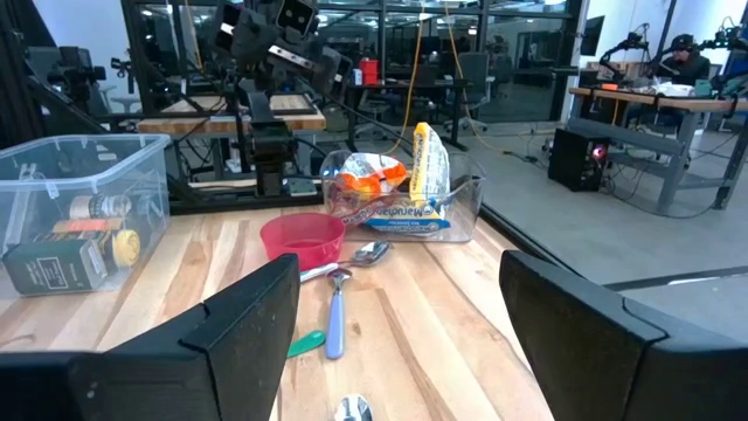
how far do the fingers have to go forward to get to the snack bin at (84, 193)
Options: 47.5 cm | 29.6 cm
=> 29.6 cm
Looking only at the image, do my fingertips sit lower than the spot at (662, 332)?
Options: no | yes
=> no
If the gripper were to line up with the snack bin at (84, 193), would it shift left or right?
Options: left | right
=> left
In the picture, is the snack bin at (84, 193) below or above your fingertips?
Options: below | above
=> above
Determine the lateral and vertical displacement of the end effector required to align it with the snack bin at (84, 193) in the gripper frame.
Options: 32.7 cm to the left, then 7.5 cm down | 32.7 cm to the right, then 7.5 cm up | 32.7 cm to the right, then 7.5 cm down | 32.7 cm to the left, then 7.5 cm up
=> 32.7 cm to the left, then 7.5 cm down
